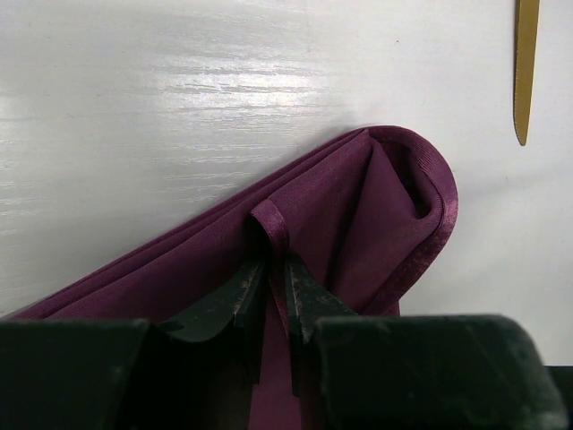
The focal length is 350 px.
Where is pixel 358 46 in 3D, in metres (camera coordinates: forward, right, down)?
(0.147, 0.029, -0.073)

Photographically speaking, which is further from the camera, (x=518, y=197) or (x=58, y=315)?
(x=518, y=197)

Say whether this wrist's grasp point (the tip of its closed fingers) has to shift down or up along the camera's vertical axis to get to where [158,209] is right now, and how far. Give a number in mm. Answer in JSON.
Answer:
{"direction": "up", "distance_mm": 20}

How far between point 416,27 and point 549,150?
17.1 centimetres

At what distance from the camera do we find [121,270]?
121 mm

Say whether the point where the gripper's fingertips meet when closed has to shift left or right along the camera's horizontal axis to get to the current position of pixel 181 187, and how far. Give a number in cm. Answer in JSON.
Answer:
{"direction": "left", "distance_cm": 3.3}

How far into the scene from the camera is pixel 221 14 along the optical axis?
0.380 ft

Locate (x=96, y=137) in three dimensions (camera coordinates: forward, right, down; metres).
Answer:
(0.108, -0.060, -0.026)

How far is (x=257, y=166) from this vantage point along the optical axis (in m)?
0.139

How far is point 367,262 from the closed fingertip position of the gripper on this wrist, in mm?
45

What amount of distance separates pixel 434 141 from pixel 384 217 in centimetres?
6.4

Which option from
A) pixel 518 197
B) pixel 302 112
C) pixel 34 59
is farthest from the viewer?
pixel 518 197

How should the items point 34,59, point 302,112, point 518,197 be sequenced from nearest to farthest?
point 34,59, point 302,112, point 518,197

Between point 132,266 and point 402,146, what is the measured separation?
122 mm

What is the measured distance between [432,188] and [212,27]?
109mm

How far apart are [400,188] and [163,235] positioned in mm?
102

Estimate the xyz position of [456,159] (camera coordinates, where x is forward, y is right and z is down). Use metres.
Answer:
(0.203, 0.098, -0.035)

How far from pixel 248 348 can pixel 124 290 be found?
0.187ft

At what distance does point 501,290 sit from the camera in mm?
286

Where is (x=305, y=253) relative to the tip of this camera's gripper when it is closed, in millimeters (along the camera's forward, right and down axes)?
(7, 13, -2)

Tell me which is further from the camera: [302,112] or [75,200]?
[302,112]

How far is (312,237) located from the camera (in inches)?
6.17

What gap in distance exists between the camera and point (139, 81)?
0.358 feet

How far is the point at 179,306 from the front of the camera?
135 millimetres

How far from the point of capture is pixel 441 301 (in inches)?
9.52

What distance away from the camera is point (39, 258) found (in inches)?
4.30
